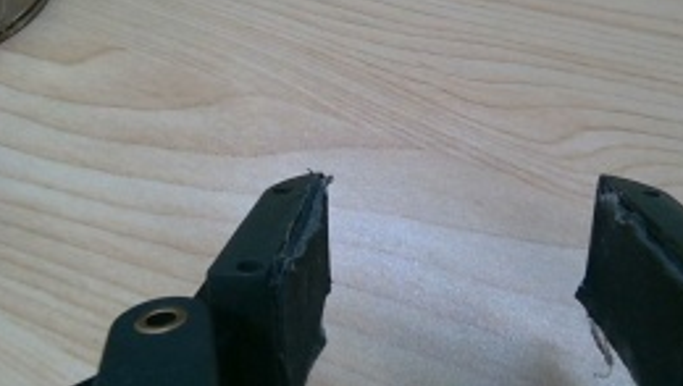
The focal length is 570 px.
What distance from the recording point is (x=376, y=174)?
155 mm

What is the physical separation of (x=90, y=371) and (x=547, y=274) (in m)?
0.107

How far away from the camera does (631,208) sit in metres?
0.086

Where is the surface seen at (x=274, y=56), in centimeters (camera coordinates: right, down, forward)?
(-2.1, -4.4, 18.8)

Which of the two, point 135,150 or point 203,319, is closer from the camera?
point 203,319

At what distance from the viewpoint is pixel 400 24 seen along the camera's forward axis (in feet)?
0.619

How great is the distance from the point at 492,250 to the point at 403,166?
3.5 cm

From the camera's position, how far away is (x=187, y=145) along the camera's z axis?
171 millimetres

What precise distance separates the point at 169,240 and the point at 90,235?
0.021 meters

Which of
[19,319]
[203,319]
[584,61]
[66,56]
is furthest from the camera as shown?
[66,56]

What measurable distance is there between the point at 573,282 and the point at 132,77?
0.147 m

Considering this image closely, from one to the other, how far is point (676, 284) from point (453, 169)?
0.280 ft

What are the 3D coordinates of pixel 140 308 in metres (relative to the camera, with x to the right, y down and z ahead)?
(-0.024, 0.014, 0.074)

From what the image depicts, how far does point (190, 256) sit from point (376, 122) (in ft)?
0.205

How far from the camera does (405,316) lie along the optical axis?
0.429 feet

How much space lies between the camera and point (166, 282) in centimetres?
14.6

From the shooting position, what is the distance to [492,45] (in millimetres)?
177

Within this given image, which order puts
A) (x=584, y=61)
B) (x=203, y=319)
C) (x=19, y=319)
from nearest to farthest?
(x=203, y=319) < (x=19, y=319) < (x=584, y=61)

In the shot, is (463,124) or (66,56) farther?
(66,56)

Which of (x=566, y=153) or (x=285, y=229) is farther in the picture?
(x=566, y=153)

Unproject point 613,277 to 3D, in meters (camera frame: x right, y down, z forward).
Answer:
(0.044, 0.014, 0.088)

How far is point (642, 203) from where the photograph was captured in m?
0.085

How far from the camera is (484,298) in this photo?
0.427ft
